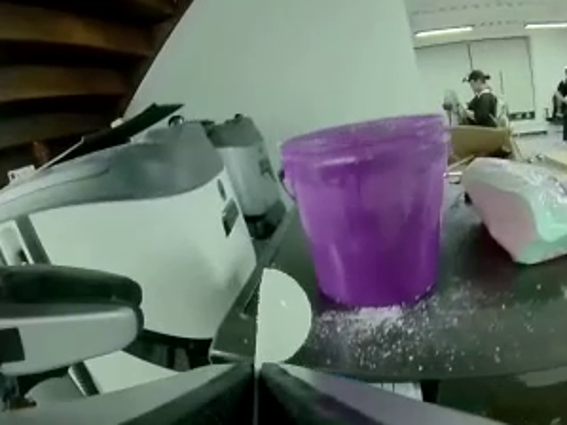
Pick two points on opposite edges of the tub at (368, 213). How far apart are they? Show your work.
Actual span ~ 13.2 cm
Opposite edges: (303, 217), (443, 208)
Span in the image = sqrt((443 - 303)**2 + (217 - 208)**2) = 140 px
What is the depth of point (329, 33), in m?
1.316
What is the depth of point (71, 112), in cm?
148.3
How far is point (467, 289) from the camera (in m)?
0.250
